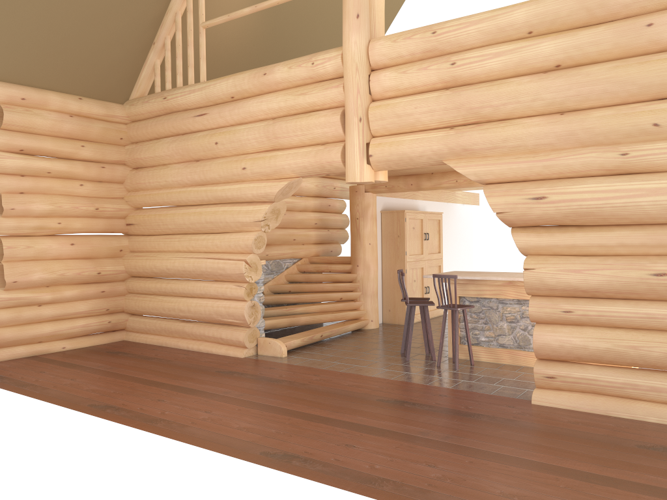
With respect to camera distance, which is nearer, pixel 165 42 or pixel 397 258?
pixel 165 42

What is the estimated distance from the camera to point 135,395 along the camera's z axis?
6949mm

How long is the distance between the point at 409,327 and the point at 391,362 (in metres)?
0.66

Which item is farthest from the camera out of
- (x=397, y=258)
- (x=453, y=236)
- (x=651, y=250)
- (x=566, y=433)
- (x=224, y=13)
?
(x=453, y=236)

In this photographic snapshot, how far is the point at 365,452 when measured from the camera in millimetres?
4995

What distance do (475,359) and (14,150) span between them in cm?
789

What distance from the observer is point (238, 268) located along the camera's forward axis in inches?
354

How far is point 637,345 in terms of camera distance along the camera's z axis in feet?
19.0

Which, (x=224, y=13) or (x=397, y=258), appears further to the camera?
(x=397, y=258)

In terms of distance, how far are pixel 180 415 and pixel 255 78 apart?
202 inches

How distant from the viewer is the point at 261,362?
28.4 ft

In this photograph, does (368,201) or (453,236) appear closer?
(368,201)

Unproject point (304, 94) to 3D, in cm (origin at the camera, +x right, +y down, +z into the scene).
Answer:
(-42, -224, 829)

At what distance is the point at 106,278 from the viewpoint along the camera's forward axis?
34.3 feet

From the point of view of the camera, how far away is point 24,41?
29.1 ft

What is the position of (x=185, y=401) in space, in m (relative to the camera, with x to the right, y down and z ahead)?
(-1.70, 1.75, 6.67)

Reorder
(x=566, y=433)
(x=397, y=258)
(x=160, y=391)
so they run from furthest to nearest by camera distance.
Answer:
(x=397, y=258) → (x=160, y=391) → (x=566, y=433)

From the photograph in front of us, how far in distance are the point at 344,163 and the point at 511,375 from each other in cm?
361

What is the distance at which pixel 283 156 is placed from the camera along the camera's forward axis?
848 centimetres

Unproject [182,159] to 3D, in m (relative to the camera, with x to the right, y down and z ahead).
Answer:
(-2.59, -1.56, 9.92)

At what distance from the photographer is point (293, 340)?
942cm

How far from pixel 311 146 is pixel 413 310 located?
2857mm

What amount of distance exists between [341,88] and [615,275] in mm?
4209
